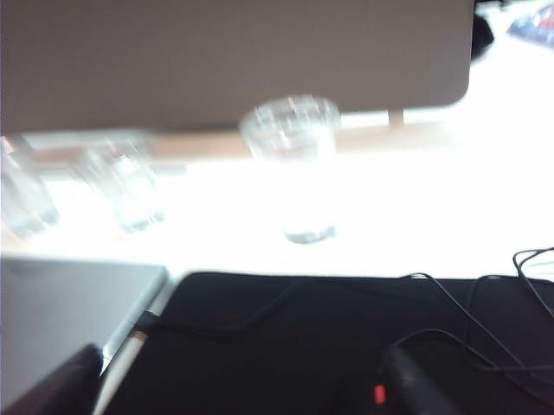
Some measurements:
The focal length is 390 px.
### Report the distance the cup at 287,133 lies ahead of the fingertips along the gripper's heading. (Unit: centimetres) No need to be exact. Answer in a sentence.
Measured along the approach axis, the fingertips are short of the cup at 287,133 by 28 cm.

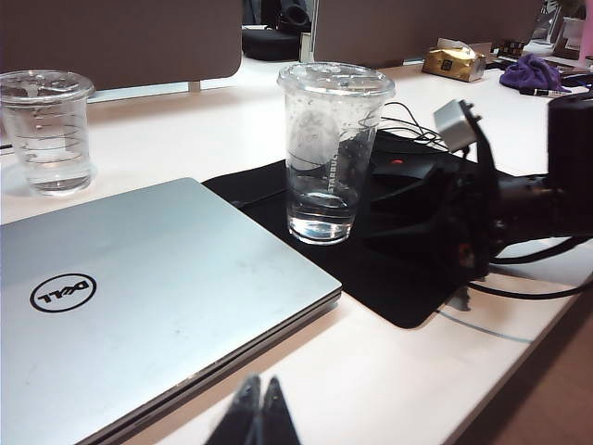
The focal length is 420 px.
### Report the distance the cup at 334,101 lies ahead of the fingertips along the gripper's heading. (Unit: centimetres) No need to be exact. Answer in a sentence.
Measured along the approach axis, the fingertips are short of the cup at 334,101 by 24 cm.

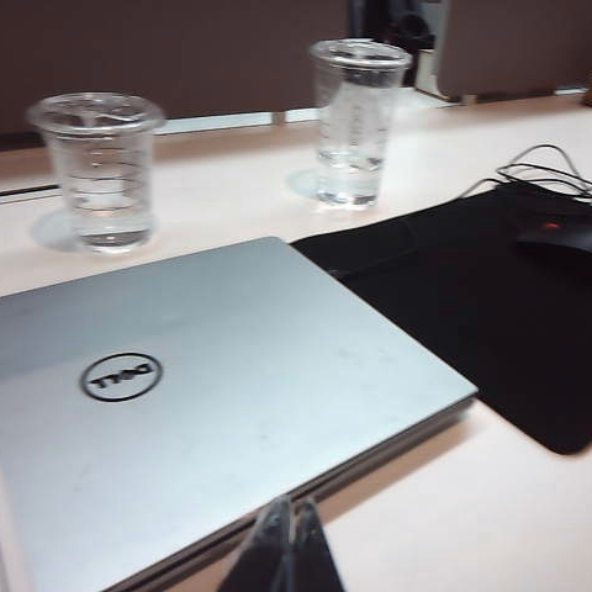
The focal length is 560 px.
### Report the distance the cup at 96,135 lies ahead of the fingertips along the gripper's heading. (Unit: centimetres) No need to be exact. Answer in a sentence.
Measured along the approach axis, the fingertips are short of the cup at 96,135 by 34 cm.

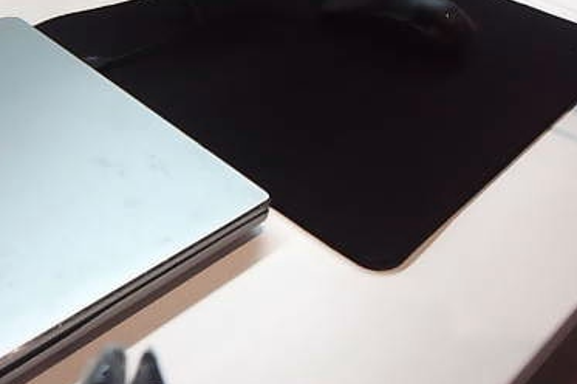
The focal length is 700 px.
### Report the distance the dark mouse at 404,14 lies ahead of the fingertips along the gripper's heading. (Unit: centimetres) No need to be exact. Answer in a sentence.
Measured along the approach axis, the fingertips are short of the dark mouse at 404,14 by 40 cm.

